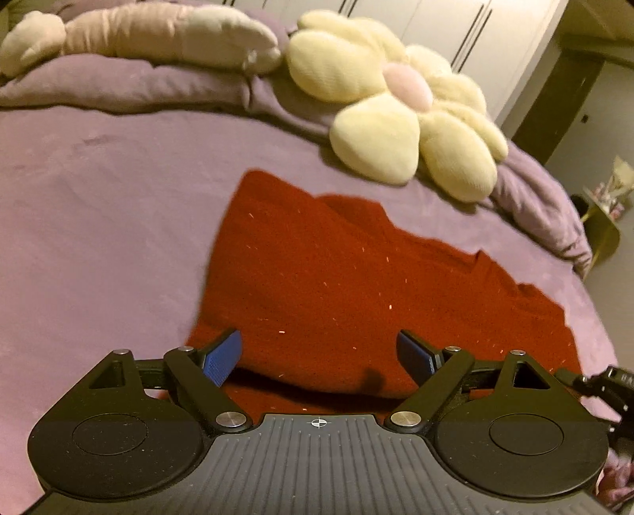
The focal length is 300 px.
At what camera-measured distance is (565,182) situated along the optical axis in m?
1.963

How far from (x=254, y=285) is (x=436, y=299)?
0.568 feet

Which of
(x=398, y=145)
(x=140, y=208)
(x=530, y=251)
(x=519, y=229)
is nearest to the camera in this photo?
(x=140, y=208)

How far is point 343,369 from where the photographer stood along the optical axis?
17.8 cm

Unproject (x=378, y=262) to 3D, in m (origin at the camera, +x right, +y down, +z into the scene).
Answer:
(0.056, 0.000, 0.270)

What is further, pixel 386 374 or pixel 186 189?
pixel 186 189

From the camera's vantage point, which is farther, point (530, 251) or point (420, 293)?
point (530, 251)

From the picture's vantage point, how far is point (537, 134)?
2.506 metres

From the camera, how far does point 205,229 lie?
0.263m

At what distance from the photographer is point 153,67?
37.7cm

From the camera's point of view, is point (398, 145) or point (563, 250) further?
point (563, 250)

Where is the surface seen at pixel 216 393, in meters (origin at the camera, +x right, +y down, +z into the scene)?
(-0.027, 0.035, 0.071)

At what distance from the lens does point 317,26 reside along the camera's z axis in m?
0.447

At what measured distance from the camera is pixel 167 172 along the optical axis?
11.74 inches

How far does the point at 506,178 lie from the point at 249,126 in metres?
0.534

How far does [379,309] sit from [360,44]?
0.526m

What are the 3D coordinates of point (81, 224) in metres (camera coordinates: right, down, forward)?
(-0.217, -0.035, 0.208)

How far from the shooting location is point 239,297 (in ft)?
0.639

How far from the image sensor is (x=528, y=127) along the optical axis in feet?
8.786

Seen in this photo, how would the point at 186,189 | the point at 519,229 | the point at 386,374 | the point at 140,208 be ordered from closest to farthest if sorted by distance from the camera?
the point at 386,374 < the point at 140,208 < the point at 186,189 < the point at 519,229

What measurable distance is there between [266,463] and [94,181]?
1.089ft

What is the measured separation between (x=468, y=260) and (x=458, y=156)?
0.723 feet

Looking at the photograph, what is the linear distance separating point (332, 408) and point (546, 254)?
0.659 meters
